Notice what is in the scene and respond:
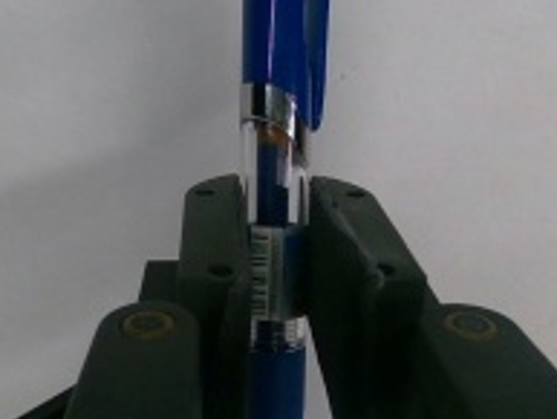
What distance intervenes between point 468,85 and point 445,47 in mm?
10

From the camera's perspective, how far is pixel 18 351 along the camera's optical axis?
0.413 ft

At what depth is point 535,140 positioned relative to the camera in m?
0.155

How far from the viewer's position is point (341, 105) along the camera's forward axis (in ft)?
0.469

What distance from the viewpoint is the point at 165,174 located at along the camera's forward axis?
0.133 meters

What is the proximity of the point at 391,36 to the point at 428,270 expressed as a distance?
0.054m

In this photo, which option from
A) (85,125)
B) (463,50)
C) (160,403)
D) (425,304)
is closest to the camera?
(160,403)

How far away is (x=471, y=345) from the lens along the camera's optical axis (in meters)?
0.073

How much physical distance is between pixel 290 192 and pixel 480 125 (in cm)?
7.5

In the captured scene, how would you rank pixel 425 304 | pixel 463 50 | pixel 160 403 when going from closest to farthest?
pixel 160 403 → pixel 425 304 → pixel 463 50

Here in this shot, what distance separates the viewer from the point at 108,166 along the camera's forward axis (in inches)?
5.13

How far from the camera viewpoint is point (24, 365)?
0.126 meters

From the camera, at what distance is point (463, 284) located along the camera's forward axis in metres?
0.151

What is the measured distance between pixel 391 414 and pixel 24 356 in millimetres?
81

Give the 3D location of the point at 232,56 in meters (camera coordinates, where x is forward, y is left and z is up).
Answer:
(0.137, 0.010, 0.033)

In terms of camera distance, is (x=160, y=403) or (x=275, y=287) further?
(x=275, y=287)

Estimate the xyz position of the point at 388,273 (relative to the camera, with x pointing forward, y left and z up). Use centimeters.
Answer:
(8.0, -1.4, -0.8)

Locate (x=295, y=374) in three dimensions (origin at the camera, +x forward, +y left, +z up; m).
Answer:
(0.096, -0.002, -0.025)

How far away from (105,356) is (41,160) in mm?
73

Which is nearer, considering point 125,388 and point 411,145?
point 125,388

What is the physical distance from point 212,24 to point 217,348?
8.3 cm

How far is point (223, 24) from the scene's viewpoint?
136 mm

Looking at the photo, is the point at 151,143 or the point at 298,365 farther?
the point at 151,143
